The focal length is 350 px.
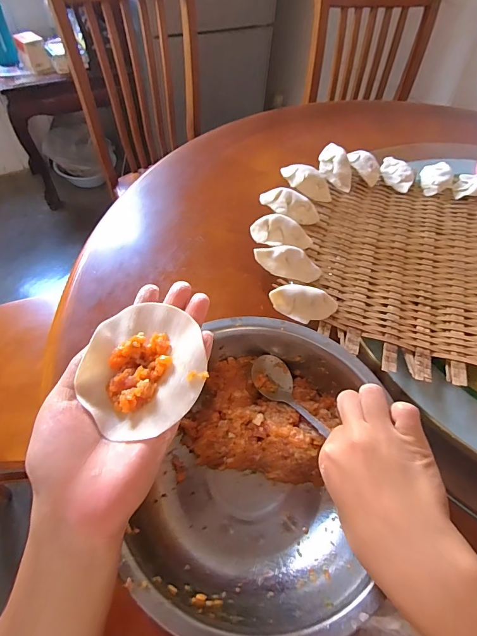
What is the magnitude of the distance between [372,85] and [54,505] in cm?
149.0

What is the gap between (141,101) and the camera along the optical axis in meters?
1.144

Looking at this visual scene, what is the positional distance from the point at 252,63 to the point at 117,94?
2.804ft

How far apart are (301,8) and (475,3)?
676 mm

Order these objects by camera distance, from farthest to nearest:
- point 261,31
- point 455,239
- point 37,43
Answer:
1. point 261,31
2. point 37,43
3. point 455,239

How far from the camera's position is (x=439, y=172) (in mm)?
533

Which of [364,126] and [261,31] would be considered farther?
[261,31]

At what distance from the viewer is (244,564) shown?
0.290 metres

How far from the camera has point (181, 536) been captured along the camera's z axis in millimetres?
293

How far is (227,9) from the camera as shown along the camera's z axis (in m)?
1.431

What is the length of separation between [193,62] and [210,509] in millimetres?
1279

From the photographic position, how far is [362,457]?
0.226 m

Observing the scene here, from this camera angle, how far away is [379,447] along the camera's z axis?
226 millimetres

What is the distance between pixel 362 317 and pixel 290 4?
1.699 m

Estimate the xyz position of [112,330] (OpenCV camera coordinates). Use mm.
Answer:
(-82, 9, 231)

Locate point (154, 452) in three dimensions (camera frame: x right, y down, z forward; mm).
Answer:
(-45, 73, 190)

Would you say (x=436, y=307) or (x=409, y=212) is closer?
(x=436, y=307)

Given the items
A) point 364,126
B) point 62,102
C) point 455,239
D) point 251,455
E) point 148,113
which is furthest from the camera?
point 62,102

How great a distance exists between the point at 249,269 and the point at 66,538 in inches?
14.63

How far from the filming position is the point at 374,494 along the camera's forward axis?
0.213 meters

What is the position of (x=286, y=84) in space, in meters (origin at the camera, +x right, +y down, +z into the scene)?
(0.235, -1.137, 1.712)

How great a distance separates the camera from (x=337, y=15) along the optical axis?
1.034 meters

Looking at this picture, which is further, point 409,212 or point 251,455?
point 409,212
